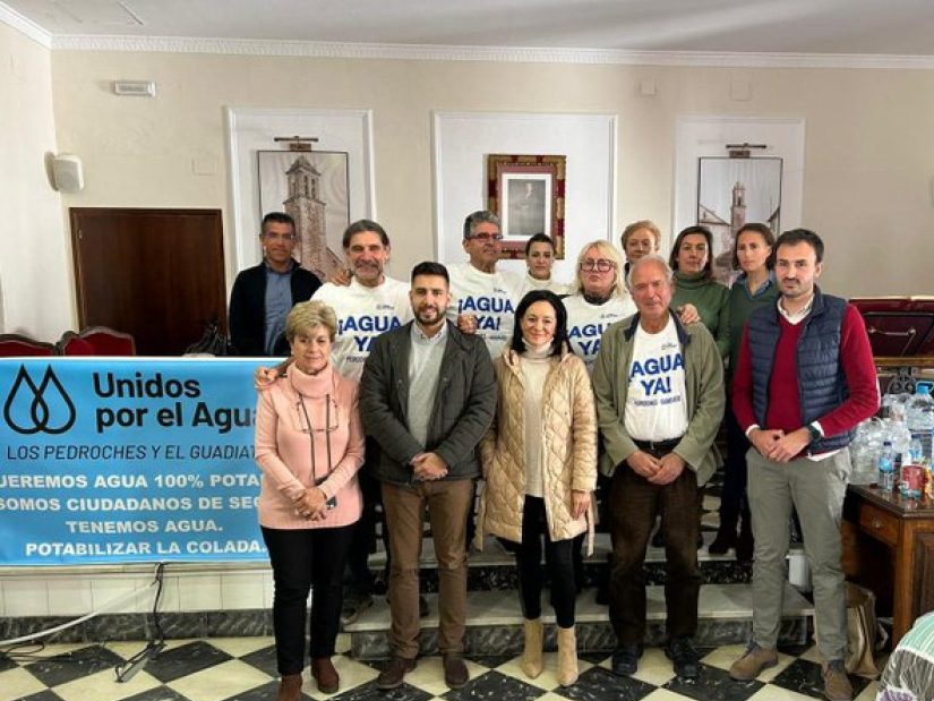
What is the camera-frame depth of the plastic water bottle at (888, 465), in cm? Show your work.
Edges: (888, 440), (885, 490)
True span parallel to the image plane ≈ 19.3 cm
Apparent span = √((888 − 885)² + (490 − 440)²) = 50 px
Focal length ≈ 740 px
Depth = focal length × true span / apparent span = 740 × 19.3 / 50 = 285.6 cm
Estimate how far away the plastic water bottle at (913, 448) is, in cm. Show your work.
Edges: (913, 434), (913, 464)
True span parallel to the image plane ≈ 11.7 cm
Apparent span = 464 − 434 = 30 px
Depth = focal length × true span / apparent span = 740 × 11.7 / 30 = 288.6 cm
